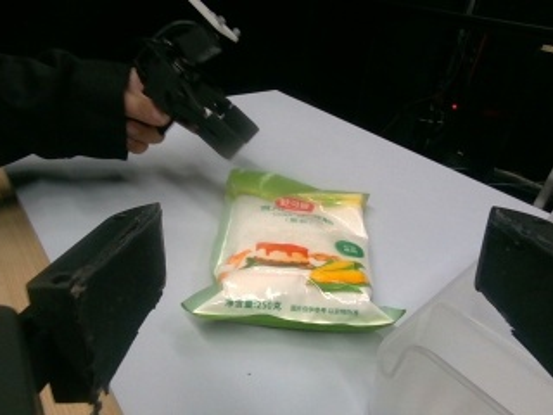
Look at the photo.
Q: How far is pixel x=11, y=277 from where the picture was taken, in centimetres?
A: about 30.9 cm
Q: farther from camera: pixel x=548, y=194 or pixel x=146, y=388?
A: pixel x=548, y=194
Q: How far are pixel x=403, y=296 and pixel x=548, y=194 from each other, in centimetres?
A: about 159.8 cm
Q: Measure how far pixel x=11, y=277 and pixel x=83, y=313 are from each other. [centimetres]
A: about 31.3 cm
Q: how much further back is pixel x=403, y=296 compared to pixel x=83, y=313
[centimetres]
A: about 24.9 cm
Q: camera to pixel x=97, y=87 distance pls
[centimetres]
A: about 34.6 cm
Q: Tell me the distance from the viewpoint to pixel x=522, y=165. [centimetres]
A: about 205.3 cm
